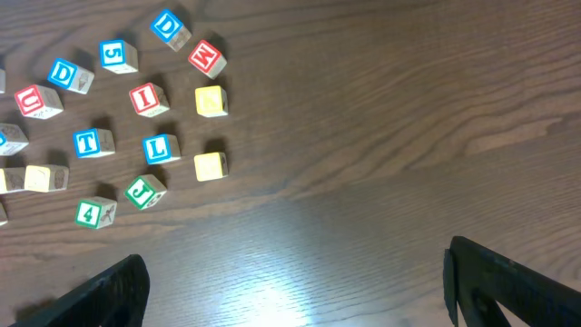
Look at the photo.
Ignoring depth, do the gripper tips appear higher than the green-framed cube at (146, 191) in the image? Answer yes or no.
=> No.
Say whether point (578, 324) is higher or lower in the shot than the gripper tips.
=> In the shot, point (578, 324) appears lower than the gripper tips.
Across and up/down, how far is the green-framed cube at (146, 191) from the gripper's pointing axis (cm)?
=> Aligning the claw with the green-framed cube at (146, 191) in the gripper frame takes 17.0 cm left and 10.6 cm down.
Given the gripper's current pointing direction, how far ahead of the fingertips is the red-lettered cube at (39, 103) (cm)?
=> Along the tool axis, the red-lettered cube at (39, 103) sits beyond the tool tip by 27.8 cm.
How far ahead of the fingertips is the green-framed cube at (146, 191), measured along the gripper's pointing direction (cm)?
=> To be level with the green-framed cube at (146, 191), the gripper must still advance 23.2 cm.
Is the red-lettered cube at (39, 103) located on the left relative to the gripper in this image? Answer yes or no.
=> Yes.
